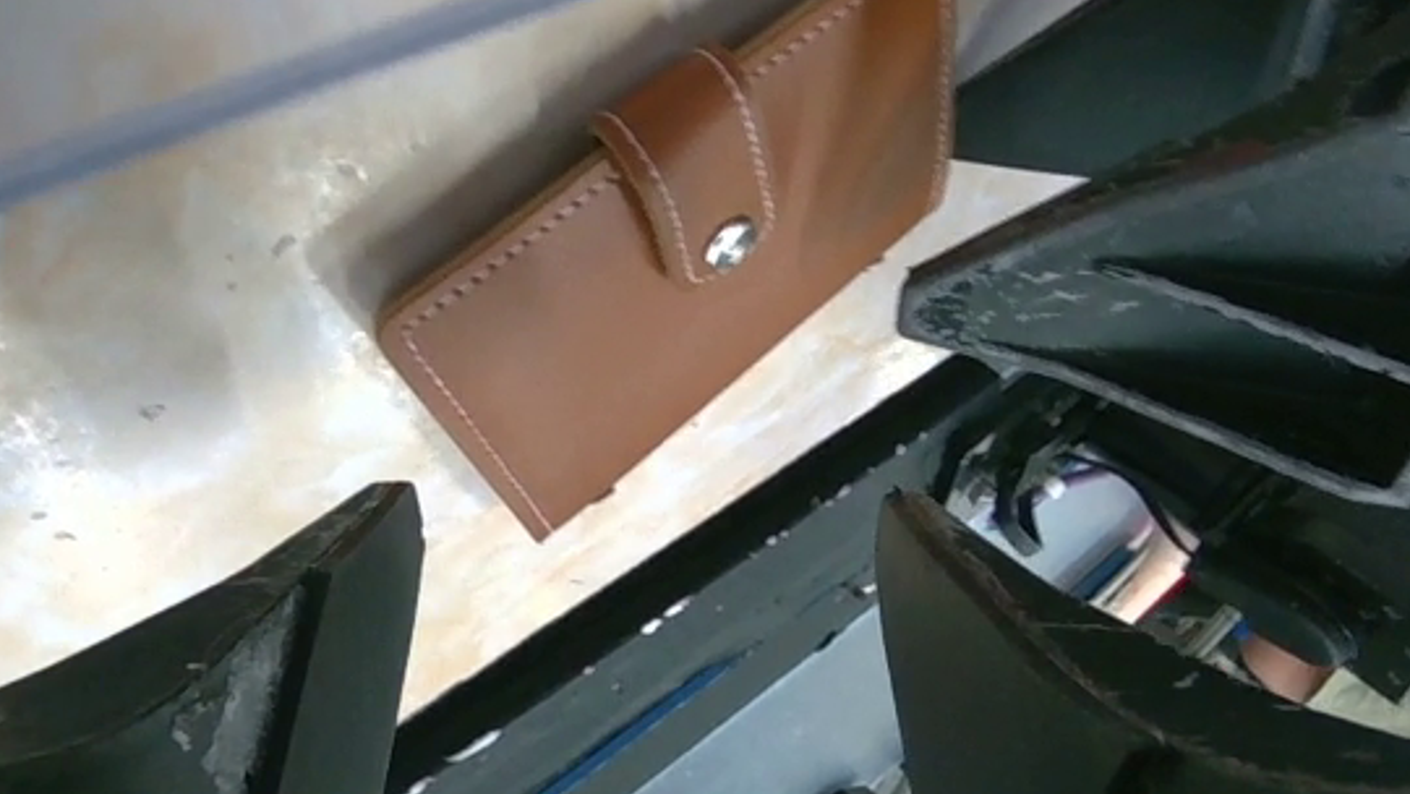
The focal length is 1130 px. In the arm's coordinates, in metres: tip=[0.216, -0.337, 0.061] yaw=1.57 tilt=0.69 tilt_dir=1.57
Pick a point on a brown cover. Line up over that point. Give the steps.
Brown cover: at (578, 333)
Going straight down, the gripper lands at: (487, 362)
Offset right in the image ≈ 0.015 m
Offset up in the image ≈ -0.003 m
Image right, in the arm's axes = (cos(yaw), sin(yaw)) = (cos(1.57), sin(1.57)) = (0.001, 1.000)
Image up, in the arm's axes = (-sin(yaw), cos(yaw)) = (-1.000, 0.001)
Move = offset right * image right + offset up * image up = 0.015 * (0.001, 1.000) + (-0.003) * (-1.000, 0.001) = (0.003, 0.015) m
Goal = tip + move = (0.216, -0.337) + (0.003, 0.015) = (0.219, -0.322) m
Length of the move = sqrt(0.003^2 + 0.015^2) = 0.015 m
Lined up to begin with (within 0.02 m)? 0.015 < 0.02, so yes
